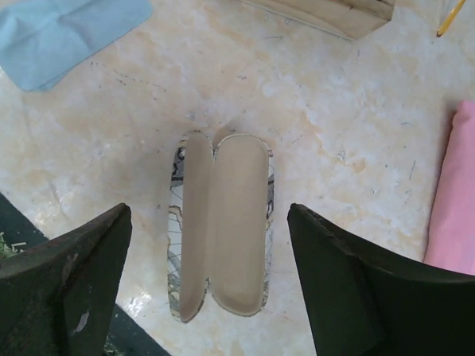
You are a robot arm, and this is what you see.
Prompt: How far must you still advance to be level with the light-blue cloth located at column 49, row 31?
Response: 176 millimetres.

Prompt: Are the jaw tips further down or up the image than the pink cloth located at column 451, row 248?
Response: Up.

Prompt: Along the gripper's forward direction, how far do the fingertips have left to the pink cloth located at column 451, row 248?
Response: 76 millimetres.

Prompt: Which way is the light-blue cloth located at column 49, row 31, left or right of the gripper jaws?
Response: Left.

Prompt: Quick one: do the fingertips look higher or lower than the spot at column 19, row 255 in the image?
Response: Higher.

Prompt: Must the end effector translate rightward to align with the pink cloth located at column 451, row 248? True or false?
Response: True.

